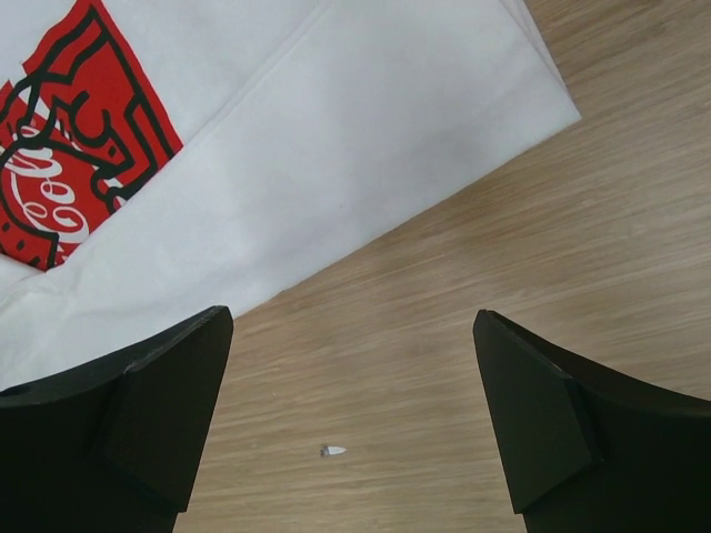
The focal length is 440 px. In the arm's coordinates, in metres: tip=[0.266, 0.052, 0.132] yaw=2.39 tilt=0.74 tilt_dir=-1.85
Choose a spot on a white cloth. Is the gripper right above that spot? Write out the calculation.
White cloth: at (329, 119)
Where the gripper would land: (431, 252)
Error right in the image ≈ -0.065 m
Error up in the image ≈ 0.078 m
Image right, in the arm's axes = (cos(yaw), sin(yaw)) = (cos(2.39), sin(2.39)) = (-0.731, 0.683)
Image up, in the arm's axes = (-sin(yaw), cos(yaw)) = (-0.683, -0.731)
Move = error right · image right + error up · image up = -0.065 · (-0.731, 0.683) + 0.078 · (-0.683, -0.731) = (-0.006, -0.101) m
Target = tip + move = (0.266, 0.052) + (-0.006, -0.101) = (0.260, -0.049) m
Length of the move = √((-0.006)² + (-0.101)²) = 0.101 m
Lined up (within 0.02 m)? 0.101 ≥ 0.02, so no
